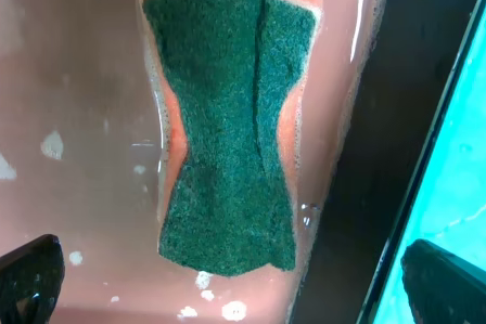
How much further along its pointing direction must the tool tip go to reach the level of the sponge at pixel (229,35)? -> 2.4 centimeters.
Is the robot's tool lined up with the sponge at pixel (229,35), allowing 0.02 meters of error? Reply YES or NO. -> NO.
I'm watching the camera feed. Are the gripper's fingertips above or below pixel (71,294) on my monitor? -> Above.
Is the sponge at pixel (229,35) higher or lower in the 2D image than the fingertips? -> Higher.
